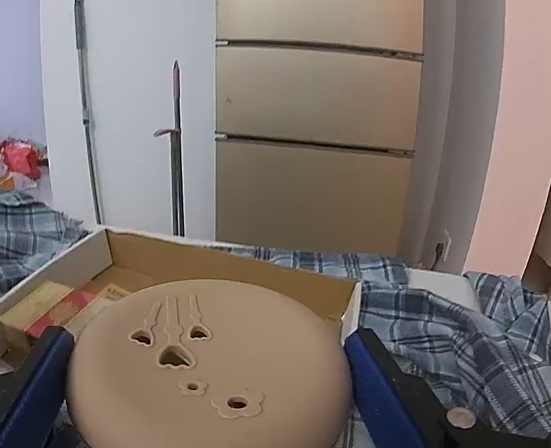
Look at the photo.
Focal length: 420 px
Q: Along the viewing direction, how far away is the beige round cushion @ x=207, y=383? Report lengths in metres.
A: 0.10 m.
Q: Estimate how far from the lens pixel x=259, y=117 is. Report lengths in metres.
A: 1.04 m.
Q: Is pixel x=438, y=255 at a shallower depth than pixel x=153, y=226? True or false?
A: True.
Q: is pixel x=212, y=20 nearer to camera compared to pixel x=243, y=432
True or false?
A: False.
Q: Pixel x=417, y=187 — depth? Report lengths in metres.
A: 1.60 m.
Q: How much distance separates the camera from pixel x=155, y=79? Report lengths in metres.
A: 1.53 m.
